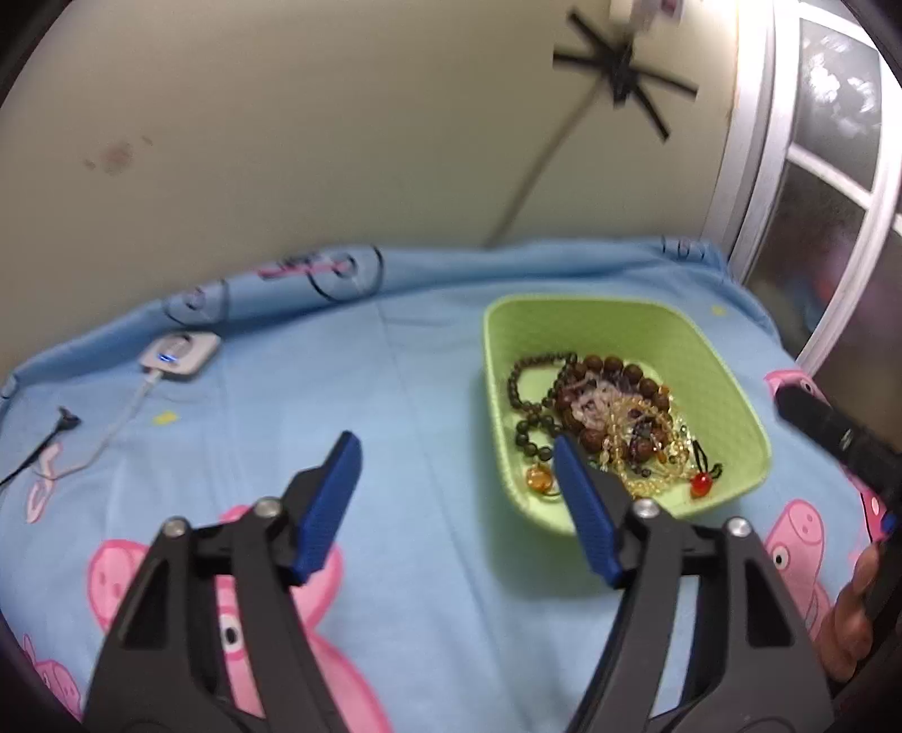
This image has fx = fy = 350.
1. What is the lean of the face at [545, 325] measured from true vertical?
roughly 21°
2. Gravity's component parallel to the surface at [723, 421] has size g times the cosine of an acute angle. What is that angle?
roughly 15°
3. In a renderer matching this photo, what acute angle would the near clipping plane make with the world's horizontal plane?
roughly 44°
